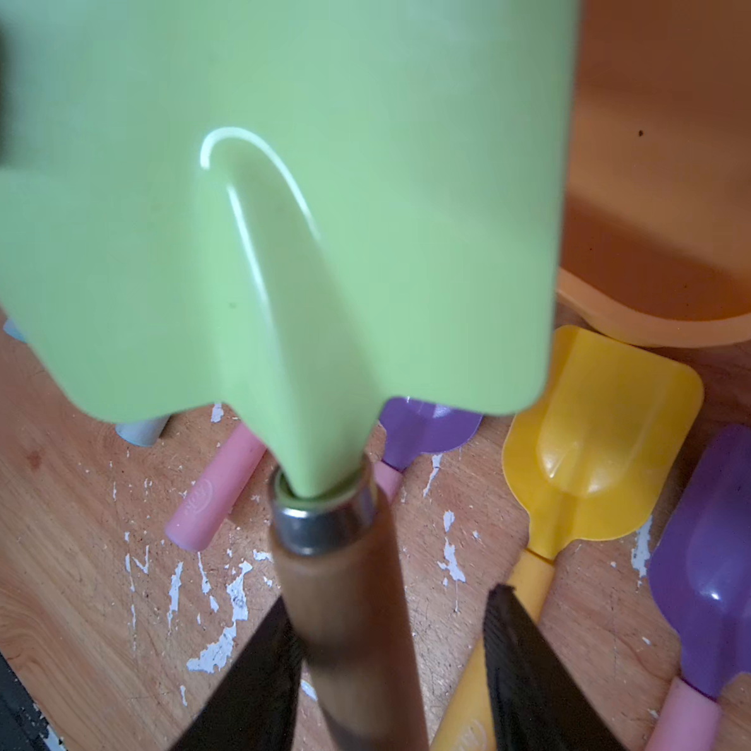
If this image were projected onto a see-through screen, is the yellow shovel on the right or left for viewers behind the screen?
left
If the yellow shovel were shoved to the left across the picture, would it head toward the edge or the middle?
the middle
